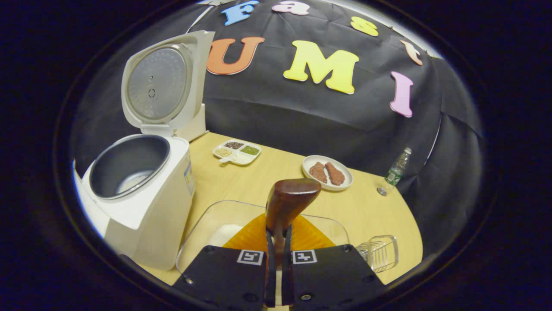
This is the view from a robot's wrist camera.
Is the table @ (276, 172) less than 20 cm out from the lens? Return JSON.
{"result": false}
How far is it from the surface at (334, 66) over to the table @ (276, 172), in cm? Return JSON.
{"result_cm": 64.1}
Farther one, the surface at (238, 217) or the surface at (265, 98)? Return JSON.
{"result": "surface at (265, 98)"}
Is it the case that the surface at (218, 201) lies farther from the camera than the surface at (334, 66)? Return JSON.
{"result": false}
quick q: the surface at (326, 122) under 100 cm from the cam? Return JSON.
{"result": true}
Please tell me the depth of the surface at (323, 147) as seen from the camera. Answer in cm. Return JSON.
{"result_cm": 65.8}
